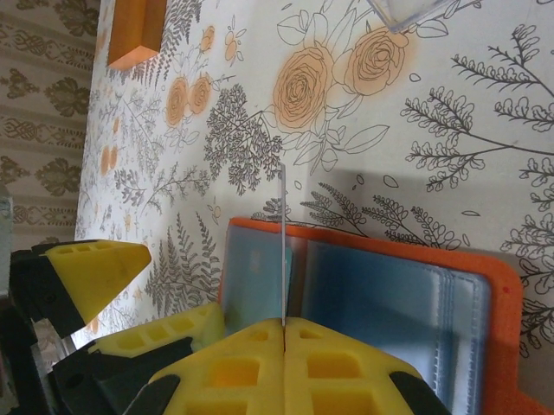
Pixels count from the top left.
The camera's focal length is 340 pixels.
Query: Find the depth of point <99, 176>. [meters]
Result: The distance from the camera to point <99, 176> is 0.449 m.
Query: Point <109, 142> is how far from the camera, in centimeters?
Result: Looking through the camera, point <109, 142> is about 42.3 cm away.
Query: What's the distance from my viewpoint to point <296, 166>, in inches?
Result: Point <296, 166> appears at a camera distance of 6.3 in.
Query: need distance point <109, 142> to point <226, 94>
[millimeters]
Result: As the crow flies, point <109, 142> to point <226, 94> is 277 mm.
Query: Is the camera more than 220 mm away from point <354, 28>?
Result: nope
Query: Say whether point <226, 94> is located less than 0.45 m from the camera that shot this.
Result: yep
